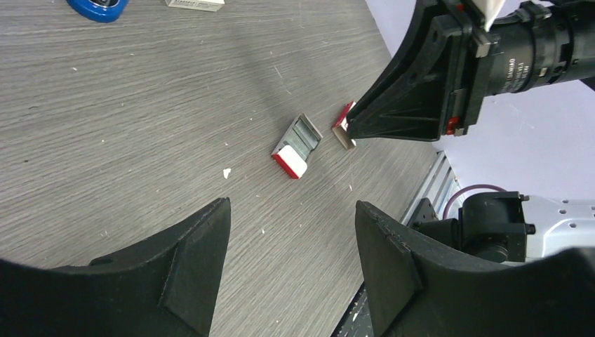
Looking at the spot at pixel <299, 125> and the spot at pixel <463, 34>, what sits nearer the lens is the spot at pixel <463, 34>.
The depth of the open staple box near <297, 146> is 33 cm.
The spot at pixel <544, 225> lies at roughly 34 cm from the camera.
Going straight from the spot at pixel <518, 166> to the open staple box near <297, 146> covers 56 cm.
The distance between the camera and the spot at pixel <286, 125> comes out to 34 cm.
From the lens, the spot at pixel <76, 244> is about 18 cm away.
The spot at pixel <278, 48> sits 37 cm from the camera.
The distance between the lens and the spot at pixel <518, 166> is 63 cm.
